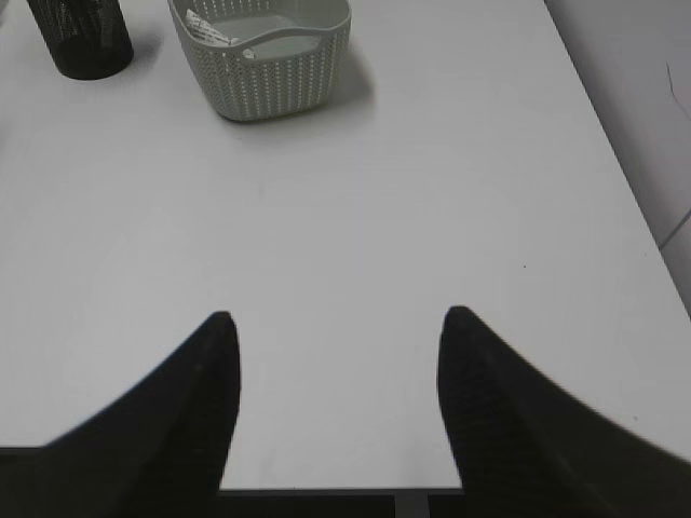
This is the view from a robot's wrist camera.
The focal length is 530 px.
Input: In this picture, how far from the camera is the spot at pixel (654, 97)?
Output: 18 inches
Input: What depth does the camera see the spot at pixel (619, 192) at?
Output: 18 inches
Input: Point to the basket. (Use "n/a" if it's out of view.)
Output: (283, 68)
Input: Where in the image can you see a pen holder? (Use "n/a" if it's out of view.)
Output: (81, 38)
